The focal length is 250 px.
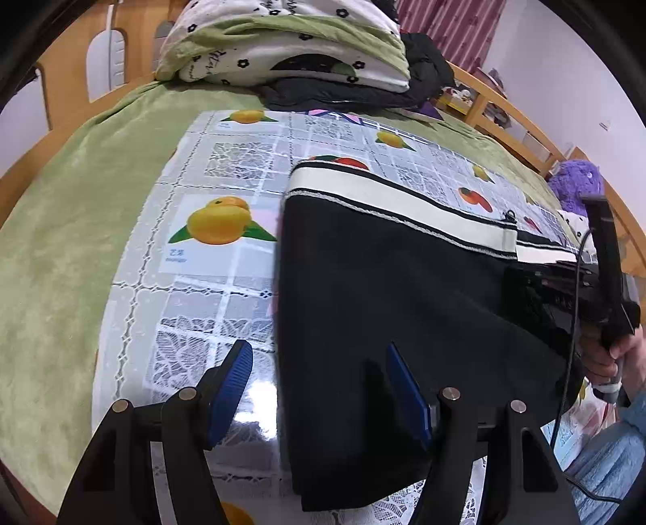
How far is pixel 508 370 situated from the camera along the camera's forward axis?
0.145 meters

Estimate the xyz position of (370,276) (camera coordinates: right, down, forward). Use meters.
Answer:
(0.036, -0.002, 0.170)

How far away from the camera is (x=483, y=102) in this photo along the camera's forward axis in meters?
0.699

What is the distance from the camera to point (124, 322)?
0.413 ft

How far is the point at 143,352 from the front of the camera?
0.120 metres

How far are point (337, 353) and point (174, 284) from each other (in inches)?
4.62

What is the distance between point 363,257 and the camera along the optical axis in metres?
0.176

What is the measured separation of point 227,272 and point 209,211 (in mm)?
69

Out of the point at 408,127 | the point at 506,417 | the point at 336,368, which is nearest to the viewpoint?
the point at 506,417

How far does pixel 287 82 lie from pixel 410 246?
0.452 m

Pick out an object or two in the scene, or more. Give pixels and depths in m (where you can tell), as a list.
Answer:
- bed [73, 210]
- fruit-print plastic cloth [218, 226]: 0.189 m

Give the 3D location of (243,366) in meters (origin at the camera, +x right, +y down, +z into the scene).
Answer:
(-0.034, 0.039, 0.105)

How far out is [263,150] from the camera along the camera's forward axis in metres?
0.269

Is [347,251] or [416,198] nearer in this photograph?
[347,251]

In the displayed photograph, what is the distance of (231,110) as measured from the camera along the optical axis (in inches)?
13.69

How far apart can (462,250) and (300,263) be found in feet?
0.552

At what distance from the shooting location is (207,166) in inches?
9.10

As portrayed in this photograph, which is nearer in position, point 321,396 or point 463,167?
point 321,396
